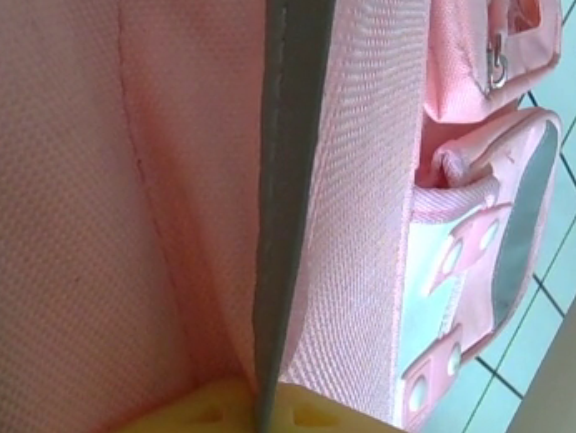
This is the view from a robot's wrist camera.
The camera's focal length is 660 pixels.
Could you tell me how far apart the spot at pixel 135,277 and the spot at pixel 132,184 really are? (Unit: centimetres) No need to be exact.
1 cm
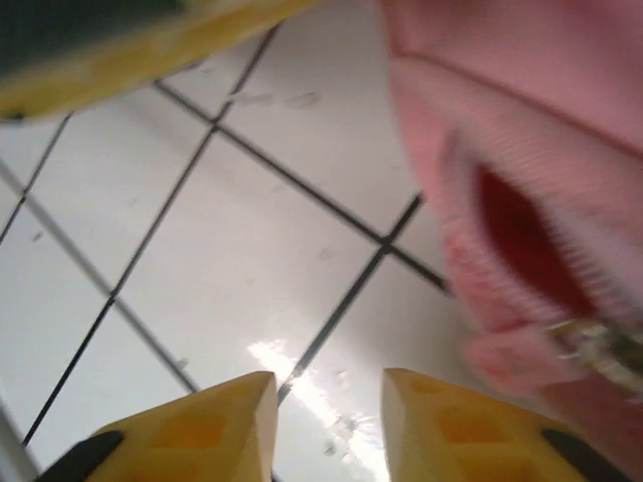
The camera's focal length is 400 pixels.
Could you tell me how far apart the spot at pixel 106,381 and the spot at pixel 227,187 really are?
(A) 11 cm
(B) 7 cm
A
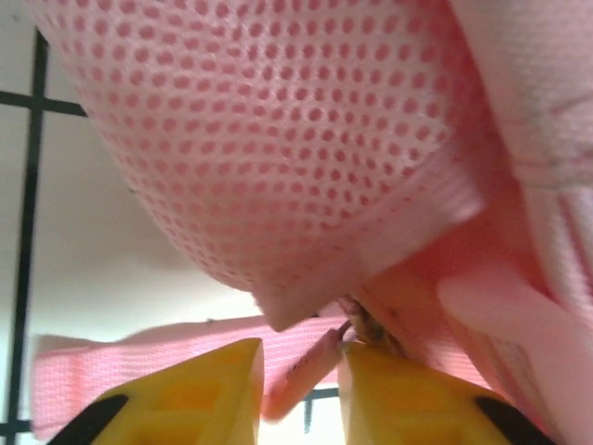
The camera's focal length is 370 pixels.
Could you tell me how far apart the spot at pixel 53,388 and the spot at pixel 13,286 really are?
(A) 2 cm
(B) 3 cm
B
